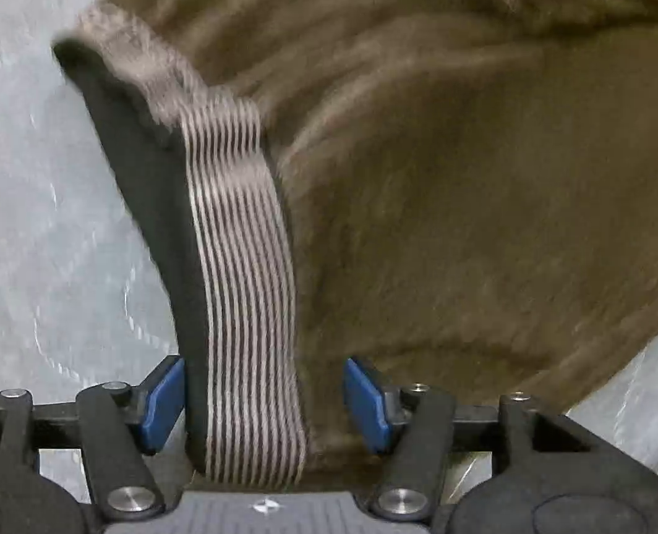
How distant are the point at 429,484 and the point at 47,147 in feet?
0.983

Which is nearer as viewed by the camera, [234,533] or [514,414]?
[234,533]

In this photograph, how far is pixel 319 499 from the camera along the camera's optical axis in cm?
6.3

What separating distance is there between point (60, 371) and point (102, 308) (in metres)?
0.041

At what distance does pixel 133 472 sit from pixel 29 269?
0.217 m

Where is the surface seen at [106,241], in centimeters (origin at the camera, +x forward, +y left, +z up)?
(23.3, 12.3, 1.4)

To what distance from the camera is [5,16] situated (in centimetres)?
31.1

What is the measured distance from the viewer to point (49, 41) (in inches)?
11.55

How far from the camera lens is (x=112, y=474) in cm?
6.3

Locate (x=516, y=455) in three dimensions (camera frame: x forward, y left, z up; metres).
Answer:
(0.074, -0.035, -0.034)

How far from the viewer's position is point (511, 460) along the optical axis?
7.3 centimetres

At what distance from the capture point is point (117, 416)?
0.083 metres

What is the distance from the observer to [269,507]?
0.199ft

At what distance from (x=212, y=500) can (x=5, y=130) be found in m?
0.323

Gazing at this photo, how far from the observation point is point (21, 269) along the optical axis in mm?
225

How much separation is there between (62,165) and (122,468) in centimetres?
24.9

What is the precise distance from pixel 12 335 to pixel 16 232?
0.067 meters

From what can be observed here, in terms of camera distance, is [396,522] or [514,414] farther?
[514,414]

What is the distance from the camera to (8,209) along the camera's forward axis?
0.238 m

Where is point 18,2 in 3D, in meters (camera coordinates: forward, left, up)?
(0.319, 0.300, 0.265)
